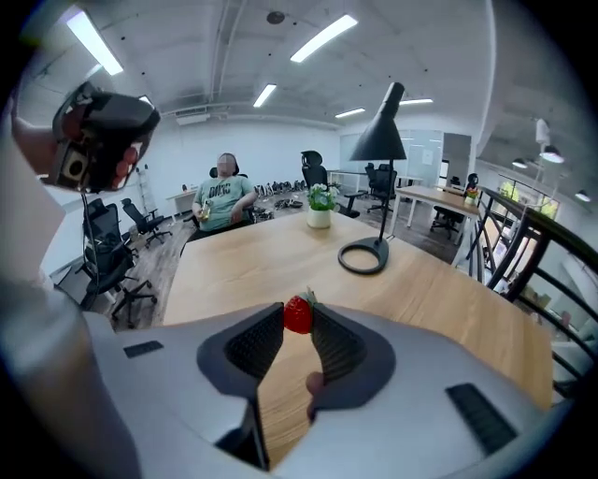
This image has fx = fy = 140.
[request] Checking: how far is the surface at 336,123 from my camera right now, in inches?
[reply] 194.2 inches
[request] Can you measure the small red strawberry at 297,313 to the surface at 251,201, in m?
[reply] 1.243 meters
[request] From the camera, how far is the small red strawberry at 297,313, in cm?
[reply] 10.2 centimeters
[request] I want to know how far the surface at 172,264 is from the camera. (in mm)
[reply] 1644 millimeters
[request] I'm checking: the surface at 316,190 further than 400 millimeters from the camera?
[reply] Yes
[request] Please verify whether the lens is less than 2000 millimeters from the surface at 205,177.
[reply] No
